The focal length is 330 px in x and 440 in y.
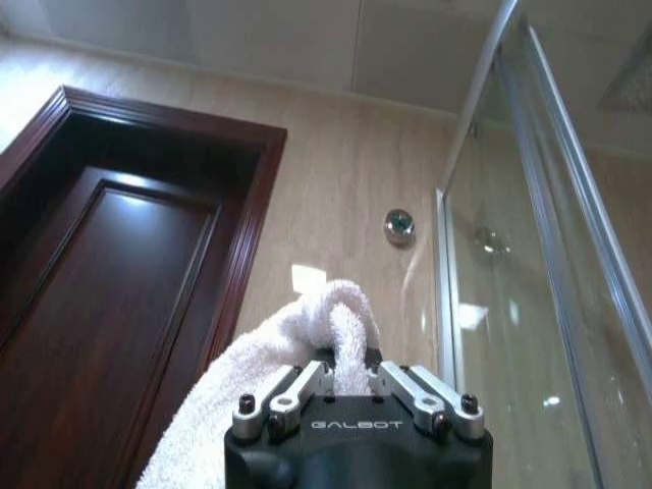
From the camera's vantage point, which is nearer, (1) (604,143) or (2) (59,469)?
(2) (59,469)

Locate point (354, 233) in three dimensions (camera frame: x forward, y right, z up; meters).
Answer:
(0.967, 0.069, 0.034)

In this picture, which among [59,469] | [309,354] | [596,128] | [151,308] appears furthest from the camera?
[596,128]

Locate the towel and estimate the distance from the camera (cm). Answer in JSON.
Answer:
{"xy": [305, 350], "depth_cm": 21.2}

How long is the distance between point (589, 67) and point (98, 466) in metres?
1.567

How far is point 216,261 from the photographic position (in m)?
1.014

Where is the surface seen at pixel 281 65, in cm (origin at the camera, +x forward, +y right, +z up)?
(124.8, -18.4, 52.0)

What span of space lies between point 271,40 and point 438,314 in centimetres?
92.0

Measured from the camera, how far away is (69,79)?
1.241 meters

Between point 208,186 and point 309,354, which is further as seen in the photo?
point 208,186

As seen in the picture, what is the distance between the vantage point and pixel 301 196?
3.381ft

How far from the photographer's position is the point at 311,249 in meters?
0.937

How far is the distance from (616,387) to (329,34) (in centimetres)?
109.1

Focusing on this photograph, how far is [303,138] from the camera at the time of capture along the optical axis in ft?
3.792

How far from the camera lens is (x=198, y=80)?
1276 millimetres

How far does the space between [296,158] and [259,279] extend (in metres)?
0.375

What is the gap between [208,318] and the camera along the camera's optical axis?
917 mm

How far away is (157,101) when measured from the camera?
1.211m
